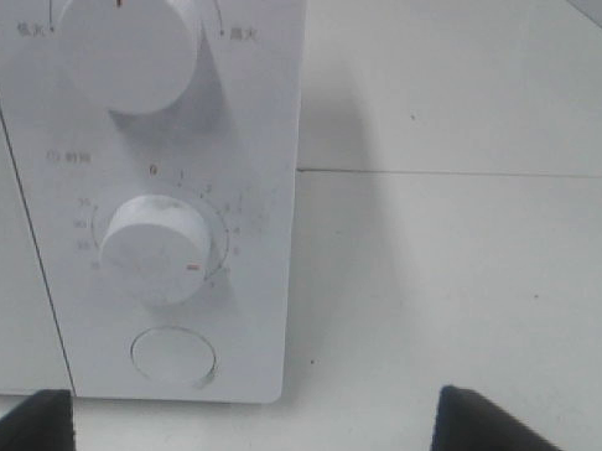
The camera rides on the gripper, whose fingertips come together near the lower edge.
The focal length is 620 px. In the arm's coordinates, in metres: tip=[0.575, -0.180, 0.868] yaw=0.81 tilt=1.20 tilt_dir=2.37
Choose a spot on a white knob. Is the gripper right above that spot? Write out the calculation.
White knob: at (129, 50)
Going straight down, the gripper lands: below the picture
Gap right in the picture ≈ -0.032 m
Gap up in the picture ≈ 0.093 m
Picture right, in the arm's axes = (cos(yaw), sin(yaw)) = (cos(0.81), sin(0.81)) = (0.689, 0.724)
Picture up, in the arm's axes = (-sin(yaw), cos(yaw)) = (-0.724, 0.689)
Move = gap right · picture right + gap up · picture up = -0.032 · (0.689, 0.724) + 0.093 · (-0.724, 0.689) = (-0.089, 0.041) m
Target = tip + move = (0.575, -0.180) + (-0.089, 0.041) = (0.486, -0.139) m
Length of the move = √((-0.089)² + 0.041²) = 0.098 m
Lined up (within 0.02 m)? 0.098 ≥ 0.02, so no
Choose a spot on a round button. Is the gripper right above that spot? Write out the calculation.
Round button: at (172, 356)
Going straight down, the gripper lands: below the picture
Gap right in the picture ≈ -0.028 m
Gap up in the picture ≈ 0.103 m
Picture right, in the arm's axes = (cos(yaw), sin(yaw)) = (cos(0.81), sin(0.81)) = (0.689, 0.724)
Picture up, in the arm's axes = (-sin(yaw), cos(yaw)) = (-0.724, 0.689)
Move = gap right · picture right + gap up · picture up = -0.028 · (0.689, 0.724) + 0.103 · (-0.724, 0.689) = (-0.094, 0.051) m
Target = tip + move = (0.575, -0.180) + (-0.094, 0.051) = (0.481, -0.129) m
Length of the move = √((-0.094)² + 0.051²) = 0.107 m
Lined up (within 0.02 m)? 0.107 ≥ 0.02, so no
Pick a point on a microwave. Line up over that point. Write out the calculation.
Microwave: at (76, 164)
Going straight down, the gripper lands: below the picture
Gap right in the picture ≈ -0.056 m
Gap up in the picture ≈ 0.110 m
Picture right, in the arm's axes = (cos(yaw), sin(yaw)) = (cos(0.81), sin(0.81)) = (0.689, 0.724)
Picture up, in the arm's axes = (-sin(yaw), cos(yaw)) = (-0.724, 0.689)
Move = gap right · picture right + gap up · picture up = -0.056 · (0.689, 0.724) + 0.110 · (-0.724, 0.689) = (-0.118, 0.035) m
Target = tip + move = (0.575, -0.180) + (-0.118, 0.035) = (0.457, -0.145) m
Length of the move = √((-0.118)² + 0.035²) = 0.123 m
Lined up to begin with (within 0.02 m)? 0.123 ≥ 0.02, so no
